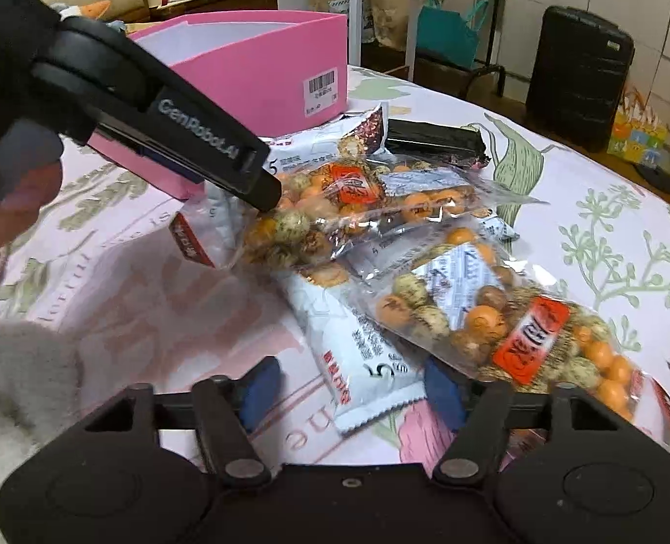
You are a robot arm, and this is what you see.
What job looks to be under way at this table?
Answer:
Snack packets are being handled with grippers, one of which seems to be gripping a clear bag.
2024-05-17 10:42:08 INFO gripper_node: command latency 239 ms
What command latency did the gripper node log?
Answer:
239 ms
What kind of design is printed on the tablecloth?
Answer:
Plants and flowers, with some lettering
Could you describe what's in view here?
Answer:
Several packaged snacks, including clear bags of round orange and speckled pieces and a white packet, lie on a table with a plant-patterned tablecloth. A pink box stands behind them, and a black suitcase is on the floor in the background. A black gripper fills the bottom edge, and another black device labelled GenRobot.AI reaches in from the left.
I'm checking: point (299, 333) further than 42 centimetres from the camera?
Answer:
No.
